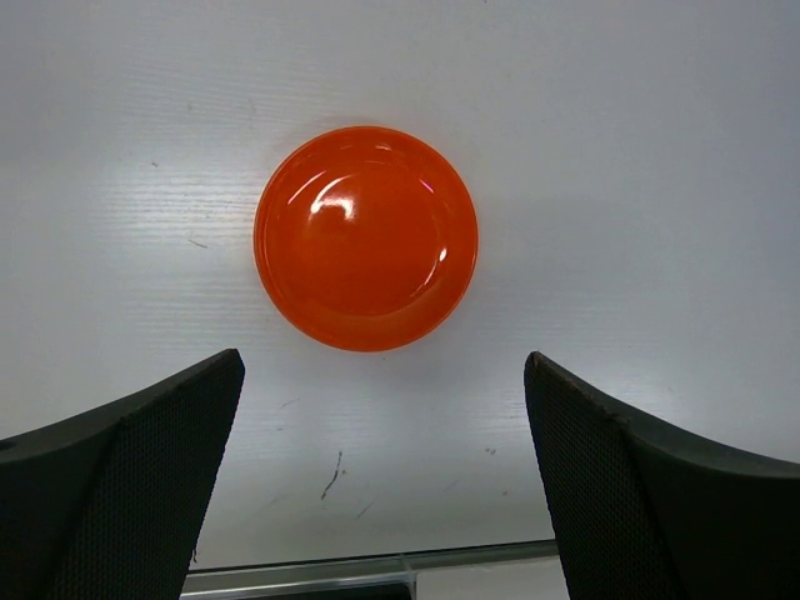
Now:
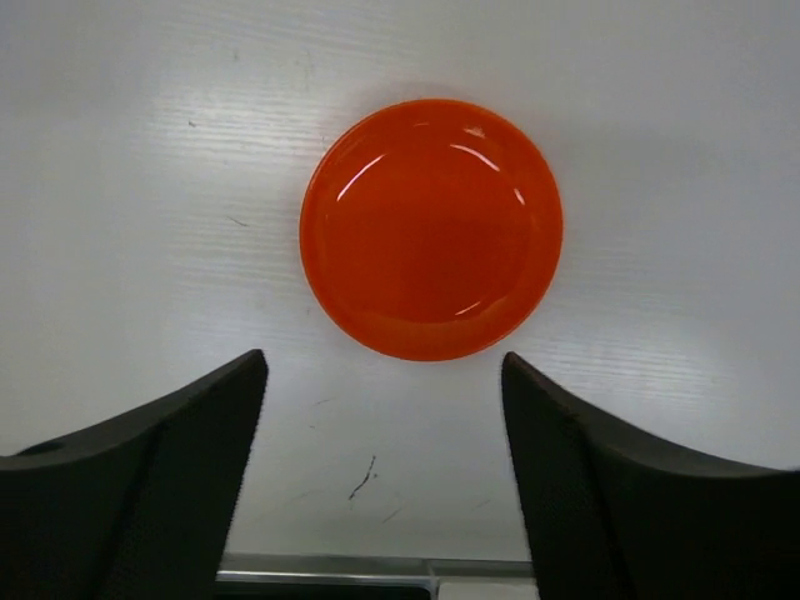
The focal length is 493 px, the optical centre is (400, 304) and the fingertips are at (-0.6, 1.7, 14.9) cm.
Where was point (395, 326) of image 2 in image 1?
[344, 322]
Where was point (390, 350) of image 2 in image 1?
[341, 343]
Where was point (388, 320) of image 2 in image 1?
[337, 317]
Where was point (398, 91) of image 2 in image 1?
[331, 125]
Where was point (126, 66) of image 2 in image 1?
[94, 121]
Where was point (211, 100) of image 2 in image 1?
[170, 144]
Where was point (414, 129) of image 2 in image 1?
[348, 152]
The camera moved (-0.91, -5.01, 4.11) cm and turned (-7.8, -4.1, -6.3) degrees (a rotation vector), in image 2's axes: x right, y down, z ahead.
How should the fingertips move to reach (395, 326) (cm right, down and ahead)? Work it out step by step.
In image 1: (344, 322)
Lens distortion: small
Corrected for the turn = (344, 322) rotated by (7.8, 4.1, 6.3) degrees = (381, 251)
Disparity in y = 251 - 326 = -75 px
Pixels from centre = 251 - 304 = -53 px
Depth = (focal length * move down - pixels from centre * move ahead) / disparity = (493 * (-5.01) - (-53) * 4.11) / (-75) = (-2469.93 - (-217.83)) / (-75) = -2252.1 / (-75) = 30.0 cm
Right of the camera = (x - centre x) * depth / focal length = (395 - 400) * 30.0 / 493 = -0.3 cm
Down from the camera = (y - centre y) * depth / focal length = (326 - 304) * 30.0 / 493 = 1.3 cm
From the fingertips = (right, down, depth) - fingertips = (-0.3, 1.3, 30.0) - (-0.6, 1.7, 14.9) = (0.3, -0.4, 15.1) cm
Is that point where the fingertips would close? no
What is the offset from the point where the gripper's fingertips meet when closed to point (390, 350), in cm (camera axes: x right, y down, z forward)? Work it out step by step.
In image 1: (341, 343)
Lens distortion: small
Corrected for the turn = (341, 343) rotated by (7.8, 4.1, 6.3) degrees = (376, 271)
Disparity in y = 271 - 350 = -79 px
Pixels from centre = 271 - 304 = -33 px
Depth = (focal length * move down - pixels from centre * move ahead) / disparity = (493 * (-5.01) - (-33) * 4.11) / (-79) = (-2469.93 - (-135.63)) / (-79) = -2334.3 / (-79) = 29.5 cm
Right of the camera = (x - centre x) * depth / focal length = (390 - 400) * 29.5 / 493 = -0.6 cm
Down from the camera = (y - centre y) * depth / focal length = (350 - 304) * 29.5 / 493 = 2.8 cm
From the fingertips = (right, down, depth) - fingertips = (-0.6, 2.8, 29.5) - (-0.6, 1.7, 14.9) = (0.0, 1.1, 14.6) cm
Is that point where the fingertips would close? no
